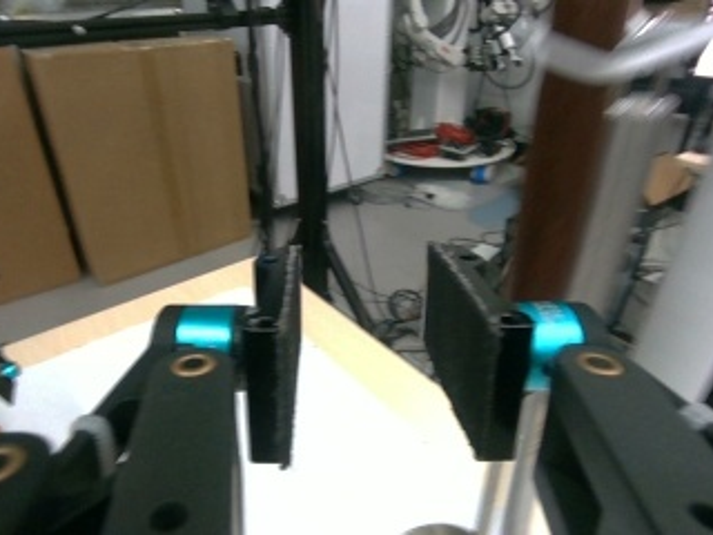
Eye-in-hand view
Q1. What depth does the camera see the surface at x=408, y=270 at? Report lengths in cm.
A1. 216

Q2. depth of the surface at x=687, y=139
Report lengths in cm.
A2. 279

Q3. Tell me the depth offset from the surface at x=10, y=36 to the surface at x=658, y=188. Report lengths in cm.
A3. 140

